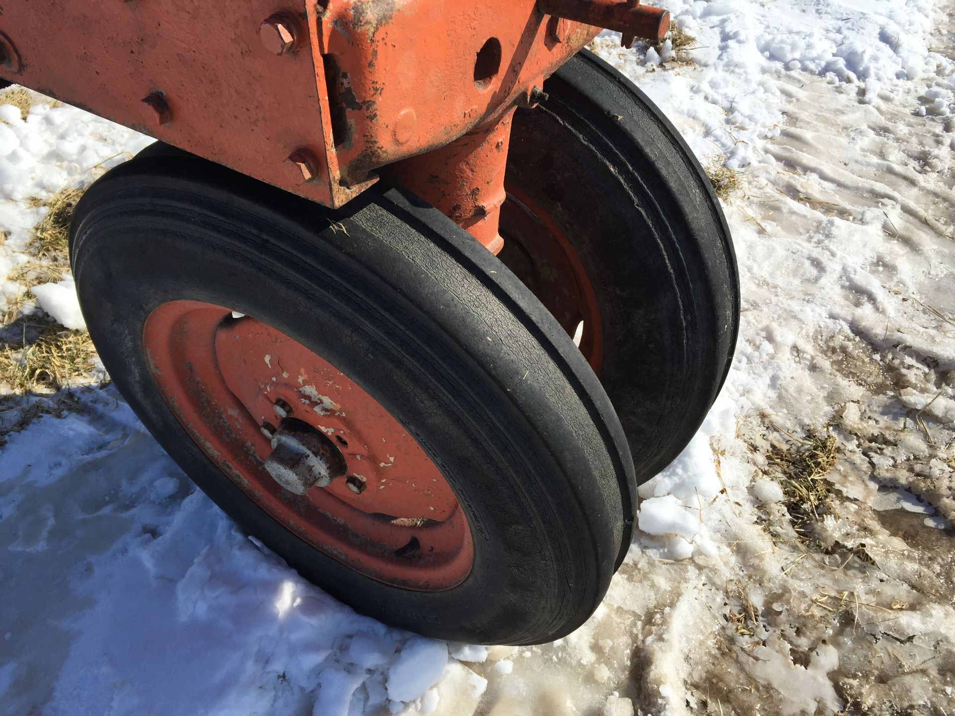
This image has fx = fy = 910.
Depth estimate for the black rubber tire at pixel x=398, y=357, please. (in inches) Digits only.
33.4
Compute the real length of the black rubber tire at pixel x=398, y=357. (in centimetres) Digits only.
61.0
